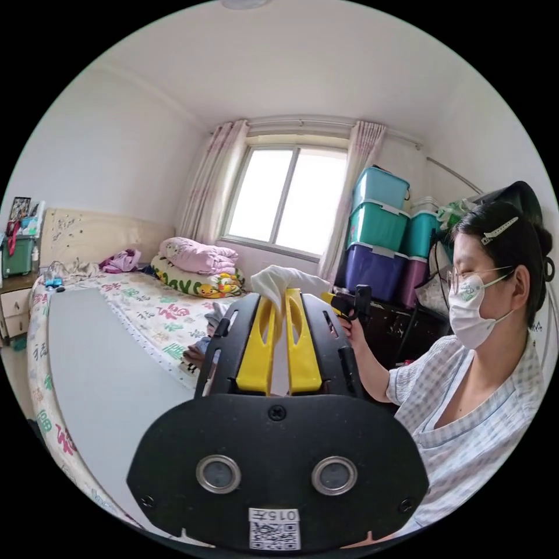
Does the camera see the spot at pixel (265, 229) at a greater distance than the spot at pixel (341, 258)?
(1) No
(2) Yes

(2) Yes

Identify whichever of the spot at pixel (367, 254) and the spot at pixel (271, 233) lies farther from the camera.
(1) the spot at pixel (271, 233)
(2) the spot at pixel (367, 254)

(1) the spot at pixel (271, 233)

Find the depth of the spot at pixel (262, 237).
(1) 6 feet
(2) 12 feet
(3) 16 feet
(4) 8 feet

(4) 8 feet

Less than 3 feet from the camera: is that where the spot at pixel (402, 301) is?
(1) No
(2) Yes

(1) No

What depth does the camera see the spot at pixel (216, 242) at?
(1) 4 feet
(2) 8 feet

(2) 8 feet

